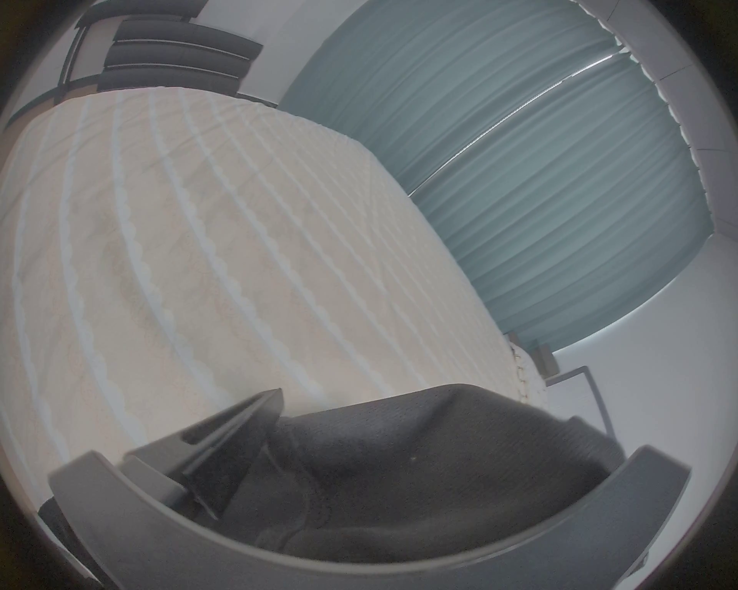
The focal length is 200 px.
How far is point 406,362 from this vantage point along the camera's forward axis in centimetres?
32.3

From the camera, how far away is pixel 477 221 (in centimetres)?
120.9

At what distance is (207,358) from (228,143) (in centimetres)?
38.1

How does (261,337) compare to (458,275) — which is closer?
(261,337)

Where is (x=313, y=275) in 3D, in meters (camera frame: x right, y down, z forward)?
(-0.076, -0.026, 0.274)

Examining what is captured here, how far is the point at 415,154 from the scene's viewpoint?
3.921ft

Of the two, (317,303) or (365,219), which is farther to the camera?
(365,219)

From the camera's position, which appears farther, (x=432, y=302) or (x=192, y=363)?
(x=432, y=302)

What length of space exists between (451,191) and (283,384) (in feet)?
4.76

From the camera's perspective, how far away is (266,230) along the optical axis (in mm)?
252

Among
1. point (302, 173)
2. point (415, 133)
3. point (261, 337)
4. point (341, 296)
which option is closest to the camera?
point (261, 337)

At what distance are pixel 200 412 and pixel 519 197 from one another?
5.264ft

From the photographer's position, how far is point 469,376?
1.569 feet

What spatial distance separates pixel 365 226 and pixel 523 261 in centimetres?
129.0

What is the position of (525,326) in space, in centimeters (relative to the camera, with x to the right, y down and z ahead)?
(125.4, 25.3, 132.5)

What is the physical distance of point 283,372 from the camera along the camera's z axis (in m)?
0.18

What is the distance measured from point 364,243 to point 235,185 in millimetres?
267

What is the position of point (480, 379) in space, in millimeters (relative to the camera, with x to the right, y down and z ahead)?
(339, 254, 523)

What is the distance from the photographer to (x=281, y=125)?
444 mm

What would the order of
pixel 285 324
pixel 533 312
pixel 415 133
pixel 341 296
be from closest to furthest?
pixel 285 324 < pixel 341 296 < pixel 415 133 < pixel 533 312

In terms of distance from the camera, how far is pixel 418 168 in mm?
1222

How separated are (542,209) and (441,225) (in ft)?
2.33

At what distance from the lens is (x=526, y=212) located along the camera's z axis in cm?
103.2
